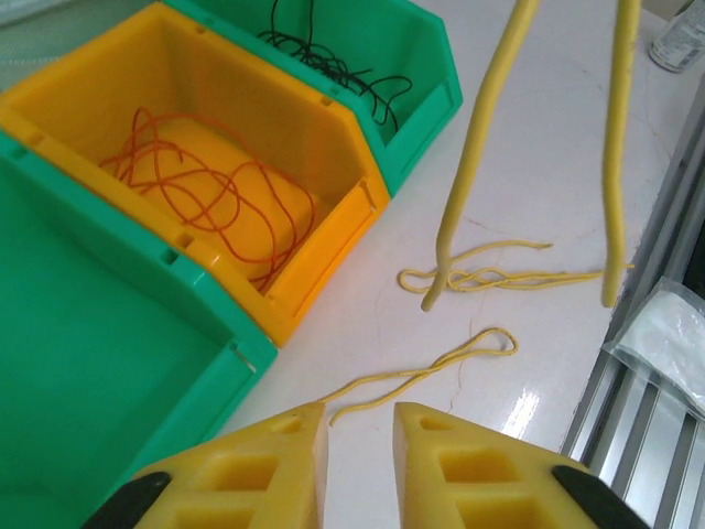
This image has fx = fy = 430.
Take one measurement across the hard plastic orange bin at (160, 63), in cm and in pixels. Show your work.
Physical size ~ 18.0 cm
Edge pixels: (83, 46), (346, 254)
Size in the image = sqrt((346 - 83)**2 + (254 - 46)**2) = 335 px
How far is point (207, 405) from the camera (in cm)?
19.8
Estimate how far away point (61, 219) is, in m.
0.221
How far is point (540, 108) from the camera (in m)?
0.400
